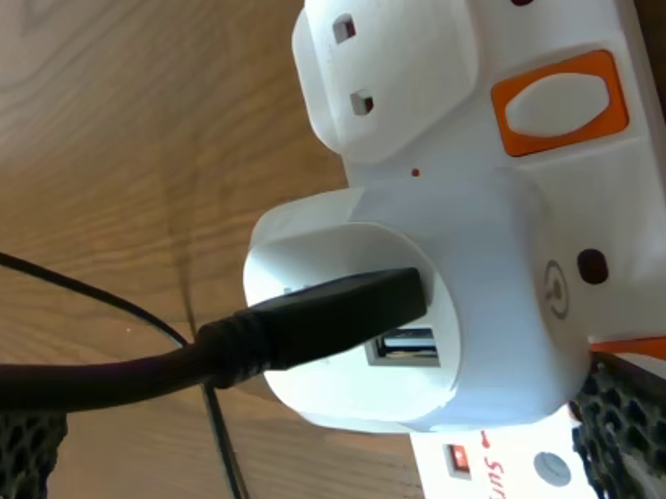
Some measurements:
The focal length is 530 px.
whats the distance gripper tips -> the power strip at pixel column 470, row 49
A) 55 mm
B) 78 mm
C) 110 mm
B
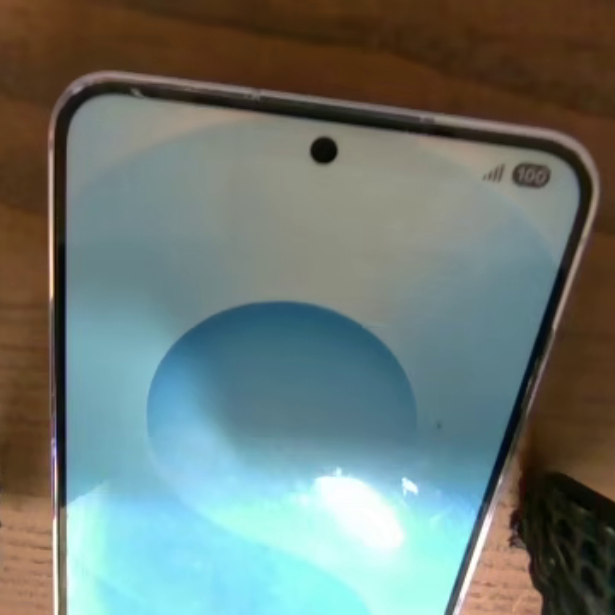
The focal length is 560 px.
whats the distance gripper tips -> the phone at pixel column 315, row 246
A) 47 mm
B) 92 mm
A
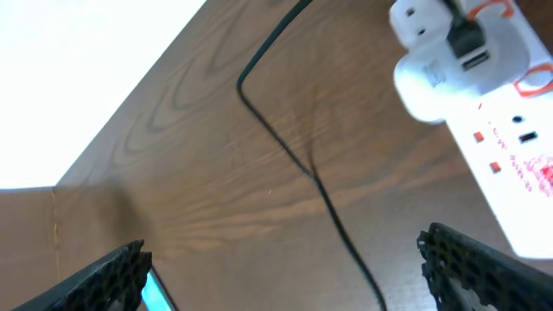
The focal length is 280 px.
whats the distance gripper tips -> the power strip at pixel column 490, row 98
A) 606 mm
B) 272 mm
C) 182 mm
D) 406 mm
C
